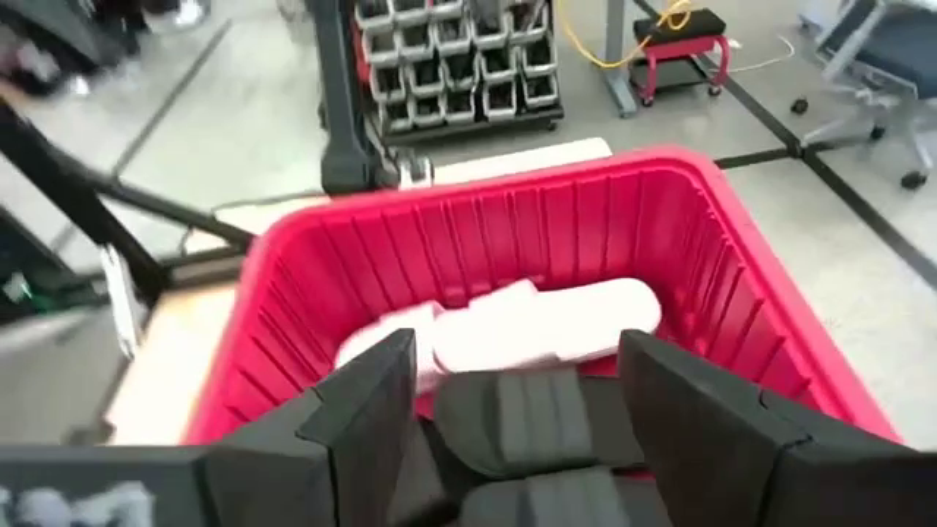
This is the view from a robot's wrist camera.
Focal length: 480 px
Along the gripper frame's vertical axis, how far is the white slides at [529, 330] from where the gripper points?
Move 17.6 centimetres down.
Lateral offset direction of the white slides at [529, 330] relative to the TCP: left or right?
I'd say right.
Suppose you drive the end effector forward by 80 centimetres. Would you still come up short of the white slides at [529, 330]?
no
